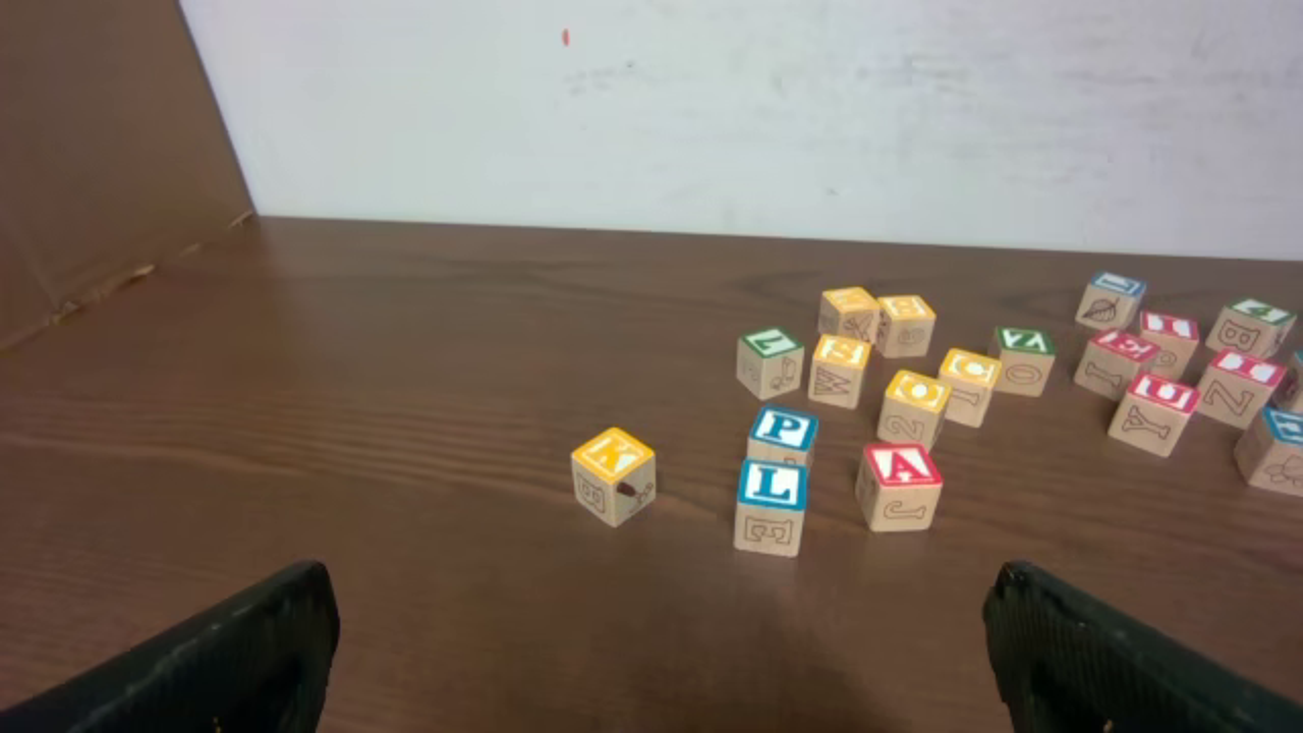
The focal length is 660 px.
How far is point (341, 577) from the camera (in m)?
0.297
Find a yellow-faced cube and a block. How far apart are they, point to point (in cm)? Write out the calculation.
Yellow-faced cube: at (911, 418), depth ≈ 35.0 cm
Block: at (613, 461), depth ≈ 31.4 cm
Difference across the image ≈ 15.6 cm
Depth difference = 35.0 - 31.4 = 3.6 cm
Straight-line distance = √(difference across the image² + depth difference²) = √(15.6² + 3.6²) = 16.0 cm
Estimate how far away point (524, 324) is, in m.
0.481
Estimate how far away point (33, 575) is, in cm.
30.2
